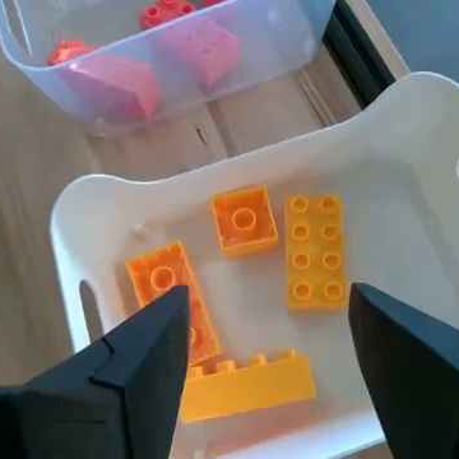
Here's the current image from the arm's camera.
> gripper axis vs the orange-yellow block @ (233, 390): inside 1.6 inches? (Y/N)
N
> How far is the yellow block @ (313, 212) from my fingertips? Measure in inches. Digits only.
5.2
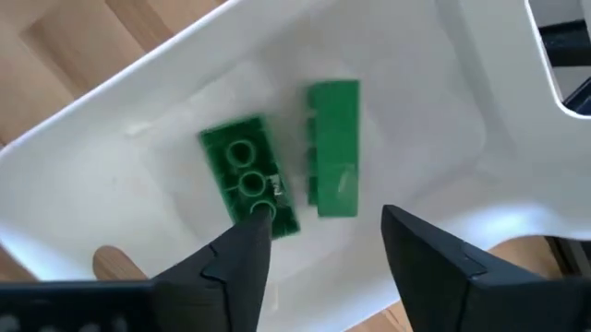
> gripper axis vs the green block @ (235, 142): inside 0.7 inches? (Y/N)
N
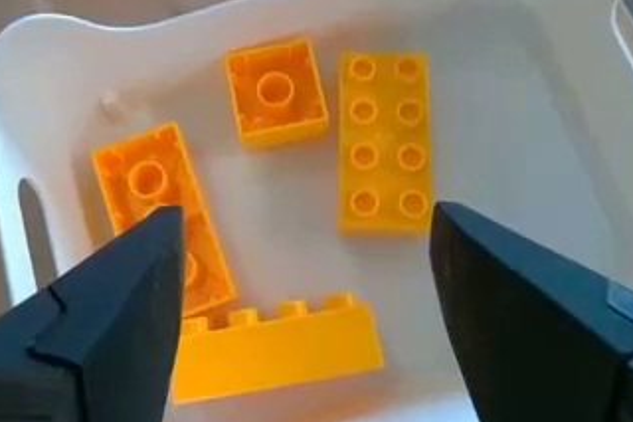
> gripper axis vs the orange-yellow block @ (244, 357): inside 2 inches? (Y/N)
N
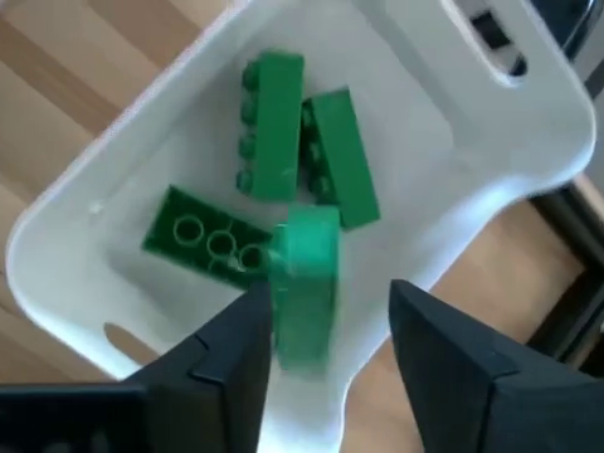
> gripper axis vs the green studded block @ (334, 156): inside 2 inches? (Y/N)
Y
